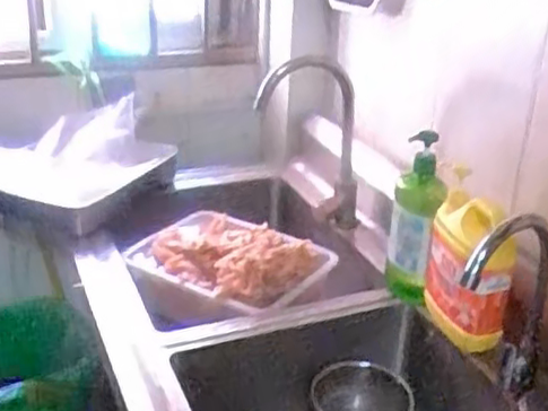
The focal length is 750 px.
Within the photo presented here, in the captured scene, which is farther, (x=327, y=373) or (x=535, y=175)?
(x=327, y=373)

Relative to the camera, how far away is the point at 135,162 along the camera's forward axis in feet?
4.782

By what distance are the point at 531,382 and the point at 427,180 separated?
331 mm

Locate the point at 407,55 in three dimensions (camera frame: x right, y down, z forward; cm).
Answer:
(26.2, -29.4, 147.0)

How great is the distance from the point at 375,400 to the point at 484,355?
9.00 inches

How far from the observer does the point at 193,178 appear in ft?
5.312

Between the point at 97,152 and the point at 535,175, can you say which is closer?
the point at 535,175

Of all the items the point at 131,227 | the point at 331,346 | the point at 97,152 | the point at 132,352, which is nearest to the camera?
the point at 132,352

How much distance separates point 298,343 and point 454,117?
19.09 inches

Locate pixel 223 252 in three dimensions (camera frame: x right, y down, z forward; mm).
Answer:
(-86, 80, 1289)

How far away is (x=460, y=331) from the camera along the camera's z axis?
107.2 cm

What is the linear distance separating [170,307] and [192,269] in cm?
8.1

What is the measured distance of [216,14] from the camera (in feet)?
6.977

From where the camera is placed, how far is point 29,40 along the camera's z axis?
1.520 metres

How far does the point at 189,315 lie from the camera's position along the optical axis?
48.32 inches

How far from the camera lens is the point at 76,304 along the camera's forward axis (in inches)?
64.33

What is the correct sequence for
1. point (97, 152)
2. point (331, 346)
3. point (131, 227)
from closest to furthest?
point (331, 346) < point (97, 152) < point (131, 227)

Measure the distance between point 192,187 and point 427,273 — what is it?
24.98 inches

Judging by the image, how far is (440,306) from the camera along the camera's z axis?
3.629ft

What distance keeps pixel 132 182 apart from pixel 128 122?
4.63 inches

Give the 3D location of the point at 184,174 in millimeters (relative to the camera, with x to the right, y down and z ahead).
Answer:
(-192, -67, 1633)

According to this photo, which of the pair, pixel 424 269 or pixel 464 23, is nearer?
pixel 424 269

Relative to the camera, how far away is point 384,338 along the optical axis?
1210 mm
